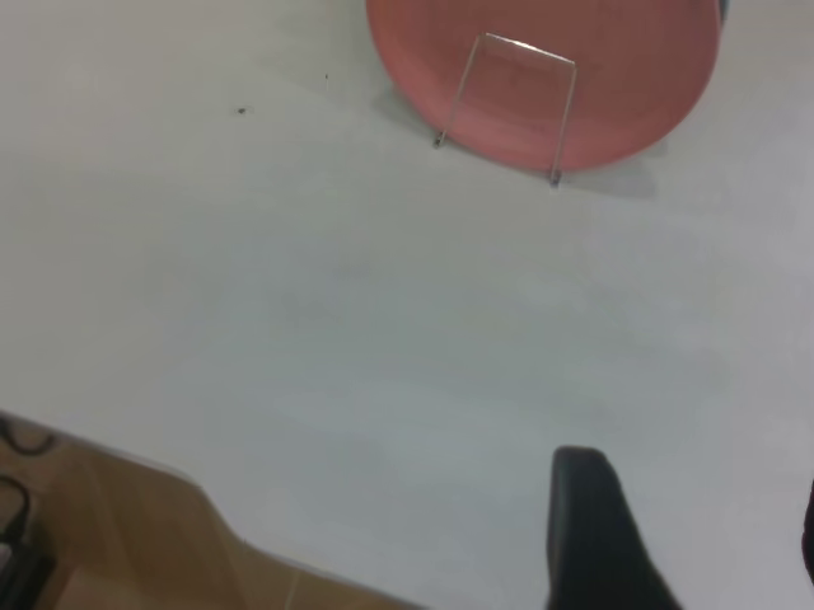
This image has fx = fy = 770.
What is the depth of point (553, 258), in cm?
50.0
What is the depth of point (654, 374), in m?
0.468
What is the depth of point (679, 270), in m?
0.503
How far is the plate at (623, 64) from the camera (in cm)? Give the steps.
True size: about 18.9 cm
Opposite edges: (401, 92), (702, 92)
Size in pixels = 702 - 401 = 301 px
Depth = focal length * true size / size in pixels = 770 * 18.9 / 301 = 48.3 cm
